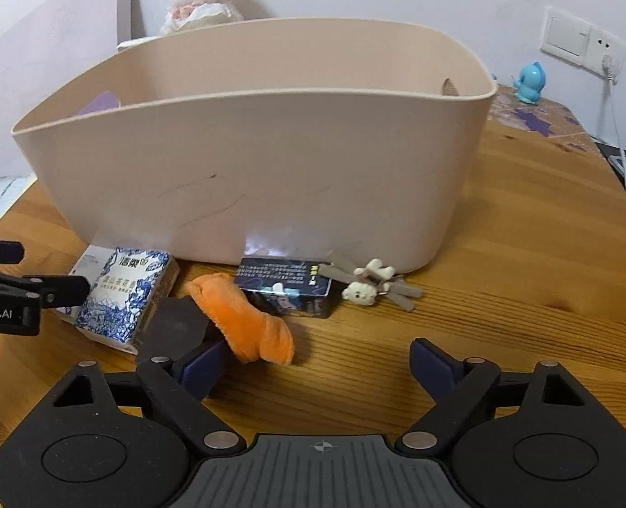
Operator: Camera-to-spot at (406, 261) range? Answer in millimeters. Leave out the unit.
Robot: 182
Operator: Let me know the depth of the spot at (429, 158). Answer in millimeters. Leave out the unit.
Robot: 125
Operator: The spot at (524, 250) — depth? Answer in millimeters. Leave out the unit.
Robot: 213
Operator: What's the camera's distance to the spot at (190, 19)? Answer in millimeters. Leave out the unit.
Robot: 408
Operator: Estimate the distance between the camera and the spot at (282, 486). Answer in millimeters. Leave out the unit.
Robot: 44
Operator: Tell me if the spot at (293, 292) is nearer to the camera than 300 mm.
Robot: Yes.
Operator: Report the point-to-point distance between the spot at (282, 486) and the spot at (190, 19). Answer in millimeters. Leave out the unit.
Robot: 578
